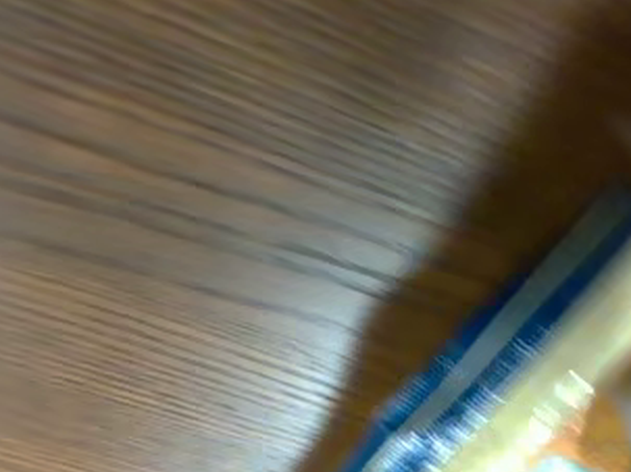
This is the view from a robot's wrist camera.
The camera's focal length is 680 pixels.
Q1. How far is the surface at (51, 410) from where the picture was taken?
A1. 138mm

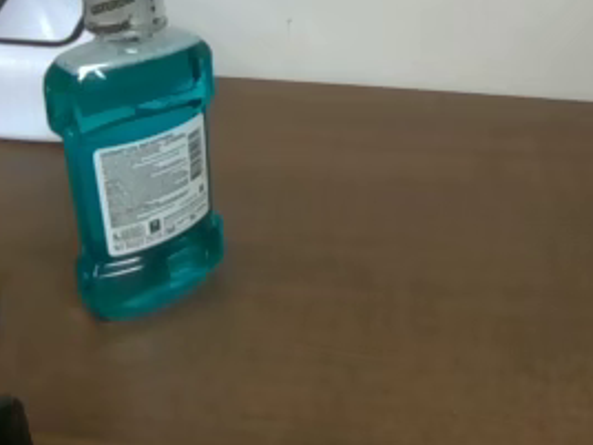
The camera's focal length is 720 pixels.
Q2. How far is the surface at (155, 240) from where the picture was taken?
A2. 357mm

